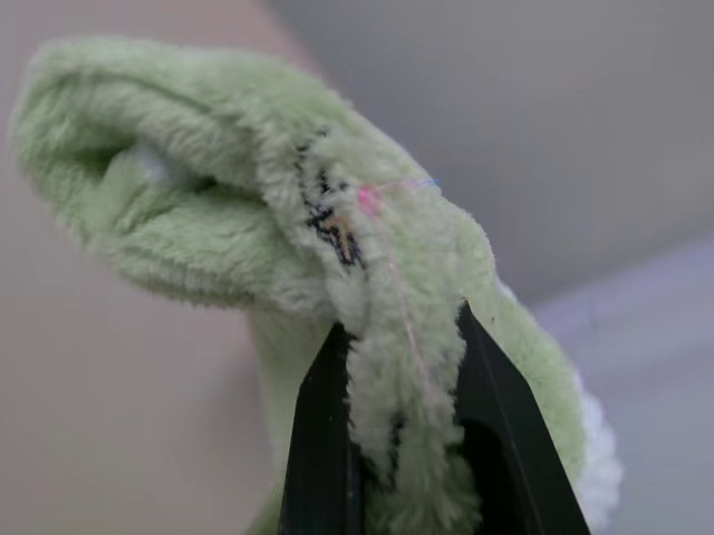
How long would a straight line from pixel (387, 319) to the towel @ (224, 212) be?
Around 3.2 cm

Please tell me the depth of the towel @ (224, 212) as seen from the camera.
Around 7.1 cm

Let me know the depth of pixel (387, 319).
Around 6.2 cm

For this image, is pixel (355, 180) less than 3 cm away from the camera? (Y/N)
N

